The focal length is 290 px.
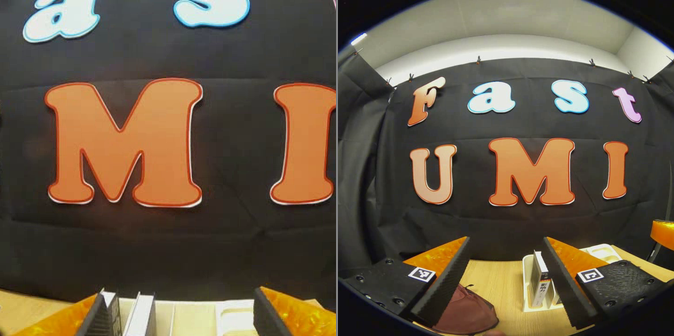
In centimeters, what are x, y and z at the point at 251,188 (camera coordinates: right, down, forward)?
(17.8, 5.1, 59.4)

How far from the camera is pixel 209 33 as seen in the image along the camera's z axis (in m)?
0.583

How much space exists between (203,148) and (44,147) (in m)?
0.369

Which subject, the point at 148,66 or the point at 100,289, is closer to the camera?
the point at 148,66

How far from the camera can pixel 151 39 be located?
600 millimetres

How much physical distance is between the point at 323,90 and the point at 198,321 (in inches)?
24.41

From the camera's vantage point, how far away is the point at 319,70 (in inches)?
22.04

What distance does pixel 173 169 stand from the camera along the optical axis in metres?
0.597

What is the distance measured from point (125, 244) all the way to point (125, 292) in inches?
7.02

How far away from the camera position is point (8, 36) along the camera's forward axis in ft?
2.115

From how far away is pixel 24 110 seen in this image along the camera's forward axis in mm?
630

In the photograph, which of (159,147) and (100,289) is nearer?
(159,147)

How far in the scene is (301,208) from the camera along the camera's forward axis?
0.595 metres

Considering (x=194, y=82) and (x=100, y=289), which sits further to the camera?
(x=100, y=289)

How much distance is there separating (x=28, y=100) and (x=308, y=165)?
67.2 cm

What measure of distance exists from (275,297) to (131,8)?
0.729 m

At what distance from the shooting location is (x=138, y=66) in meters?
0.604

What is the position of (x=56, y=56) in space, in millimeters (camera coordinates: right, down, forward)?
(-278, -317, 627)

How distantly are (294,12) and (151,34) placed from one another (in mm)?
365

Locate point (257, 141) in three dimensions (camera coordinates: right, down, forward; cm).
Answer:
(18.6, -6.2, 57.4)

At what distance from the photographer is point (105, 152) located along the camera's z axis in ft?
1.998
